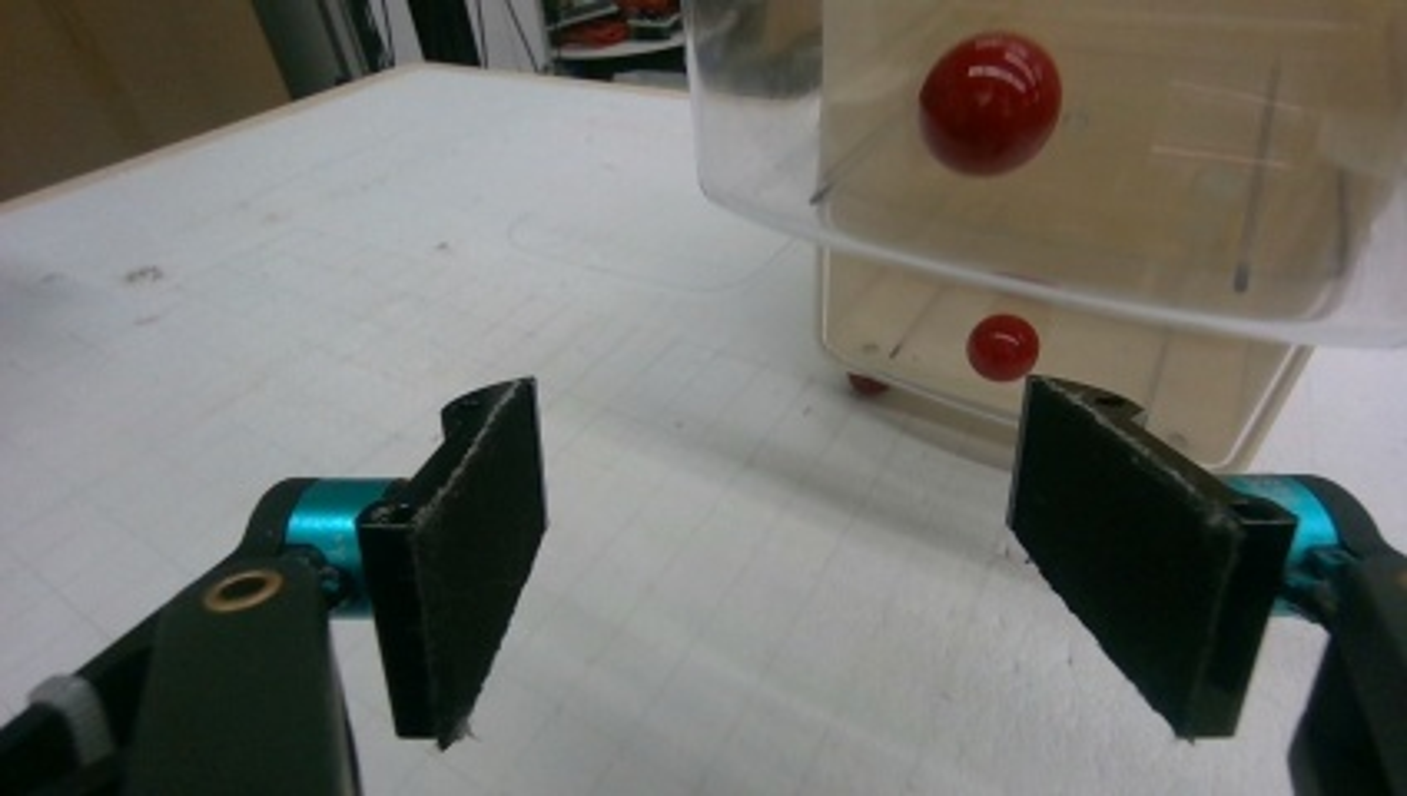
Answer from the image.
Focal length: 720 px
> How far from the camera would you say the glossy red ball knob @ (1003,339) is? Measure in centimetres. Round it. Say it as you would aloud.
eighteen centimetres
